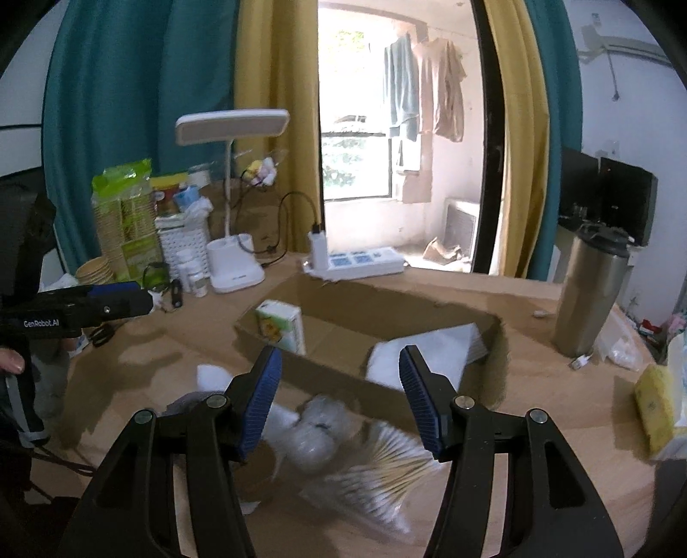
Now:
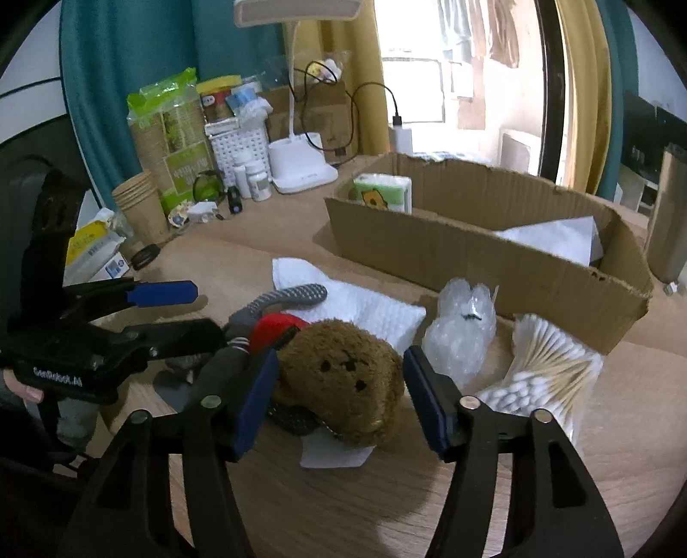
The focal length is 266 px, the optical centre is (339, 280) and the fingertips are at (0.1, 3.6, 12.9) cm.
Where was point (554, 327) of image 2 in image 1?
[398, 432]
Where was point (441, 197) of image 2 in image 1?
[336, 311]
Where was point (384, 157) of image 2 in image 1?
[291, 276]
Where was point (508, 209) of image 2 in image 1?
[392, 321]
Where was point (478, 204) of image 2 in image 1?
[366, 317]
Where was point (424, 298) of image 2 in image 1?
[303, 404]
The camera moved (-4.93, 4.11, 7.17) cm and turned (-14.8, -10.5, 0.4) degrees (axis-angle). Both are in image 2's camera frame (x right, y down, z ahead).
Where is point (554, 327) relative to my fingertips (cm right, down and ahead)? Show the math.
In image 1: (398, 432)
Lens distortion: too large to triangulate
Depth by eye ≈ 11.9 cm
Right of the camera ≈ 13.0 cm
Down from the camera ≈ 2.8 cm
From the fingertips = (right, down, depth) − fingertips = (13.0, 2.8, 11.9) − (0.1, 3.6, 12.9) = (12.9, -0.8, -1.0) cm
Between the fingers? no
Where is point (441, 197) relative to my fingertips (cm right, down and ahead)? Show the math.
In image 1: (336, 311)
Lens distortion: too large to triangulate
Depth by eye ≈ 26.1 cm
Right of the camera ≈ 11.0 cm
Down from the camera ≈ -9.0 cm
From the fingertips = (right, down, depth) − fingertips = (11.0, -9.0, 26.1) − (0.1, 3.6, 12.9) = (10.9, -12.6, 13.2) cm
Between the fingers? no
